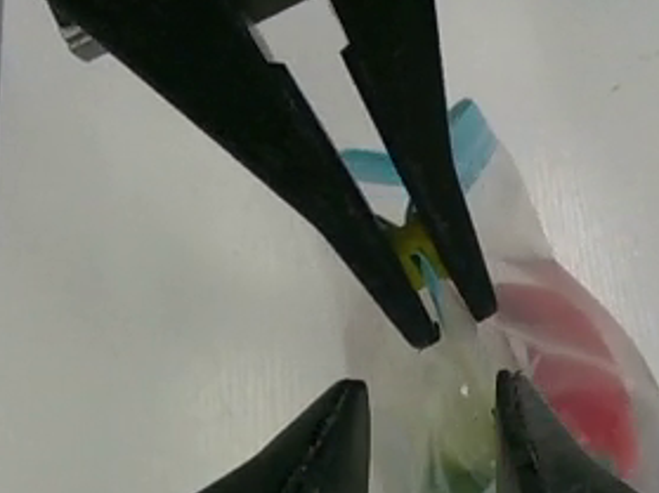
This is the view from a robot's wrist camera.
Camera distance of the surface at [294, 409] (centimetres)? A rough figure will do.
44
Q: distance between the surface at [341, 336] and the surface at [93, 232] (centimetres)? A rough figure will do.
15
Camera-to-surface at [93, 232] range (centimetres)? A rough figure will do.
51
Is the distance from the camera to the surface at [346, 8] greater than the distance to the surface at [646, 345]? True or false?
false
